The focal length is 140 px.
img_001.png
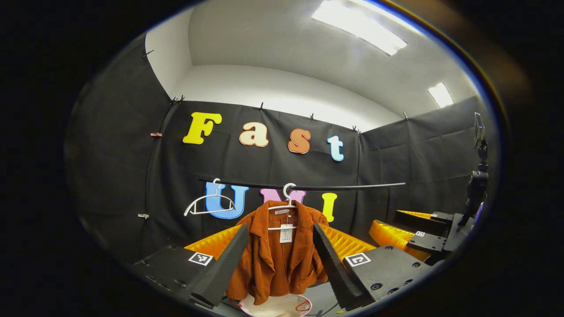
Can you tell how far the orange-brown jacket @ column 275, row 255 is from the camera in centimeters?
42.6
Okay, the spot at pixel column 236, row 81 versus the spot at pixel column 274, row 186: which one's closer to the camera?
spot at pixel column 274, row 186
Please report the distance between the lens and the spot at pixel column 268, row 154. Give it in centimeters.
109.1
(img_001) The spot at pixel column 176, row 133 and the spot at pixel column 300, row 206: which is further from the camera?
spot at pixel column 176, row 133
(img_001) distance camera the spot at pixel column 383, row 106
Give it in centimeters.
207.4
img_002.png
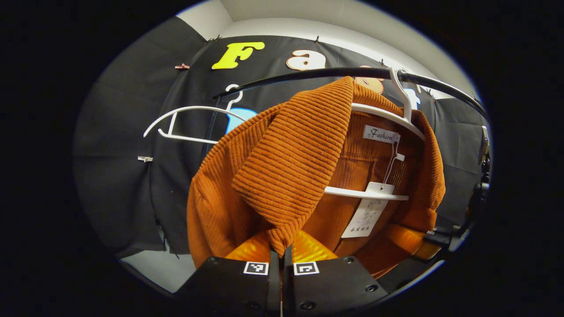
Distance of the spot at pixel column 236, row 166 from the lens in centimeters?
10.7
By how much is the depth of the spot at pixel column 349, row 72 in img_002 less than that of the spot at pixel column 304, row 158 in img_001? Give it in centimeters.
101.4
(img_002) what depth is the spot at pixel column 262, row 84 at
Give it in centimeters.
25.1
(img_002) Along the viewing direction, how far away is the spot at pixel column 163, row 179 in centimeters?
68.0
